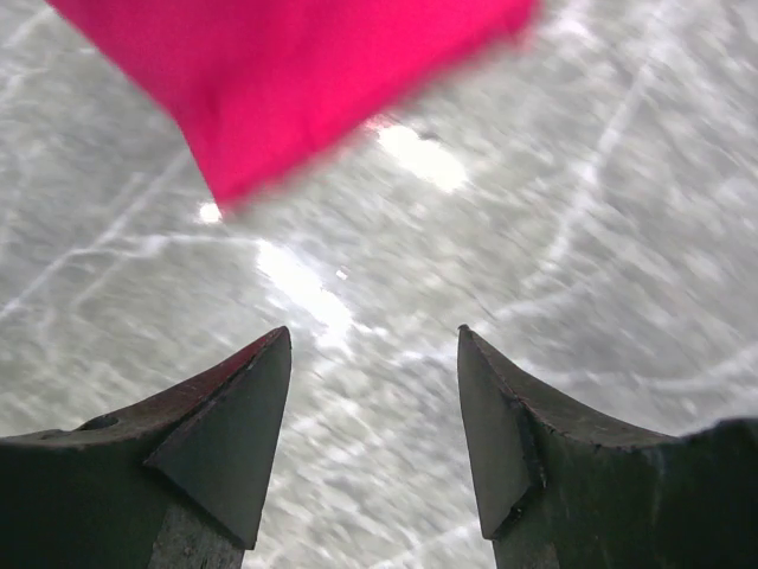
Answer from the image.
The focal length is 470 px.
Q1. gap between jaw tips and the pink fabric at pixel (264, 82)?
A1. approx 193 millimetres

